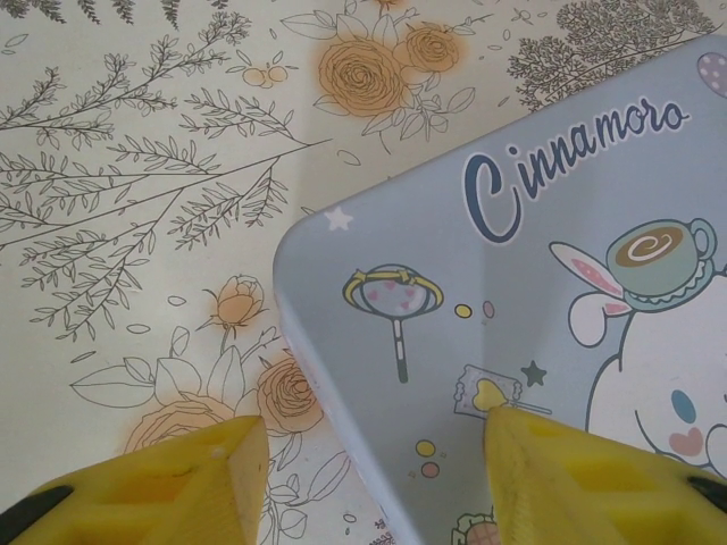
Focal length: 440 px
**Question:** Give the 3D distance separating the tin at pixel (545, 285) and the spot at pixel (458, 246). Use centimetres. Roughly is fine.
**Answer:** 2 centimetres

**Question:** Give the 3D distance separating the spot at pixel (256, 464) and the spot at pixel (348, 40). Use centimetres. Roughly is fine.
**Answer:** 19 centimetres

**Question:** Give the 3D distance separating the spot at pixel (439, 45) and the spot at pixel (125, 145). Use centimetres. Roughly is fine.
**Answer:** 15 centimetres

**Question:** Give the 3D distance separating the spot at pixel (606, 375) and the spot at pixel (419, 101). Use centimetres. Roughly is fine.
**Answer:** 15 centimetres

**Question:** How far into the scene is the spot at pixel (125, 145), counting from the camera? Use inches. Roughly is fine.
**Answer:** It's roughly 7 inches from the lens.

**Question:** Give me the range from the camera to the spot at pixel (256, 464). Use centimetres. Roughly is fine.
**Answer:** It's 9 centimetres away.

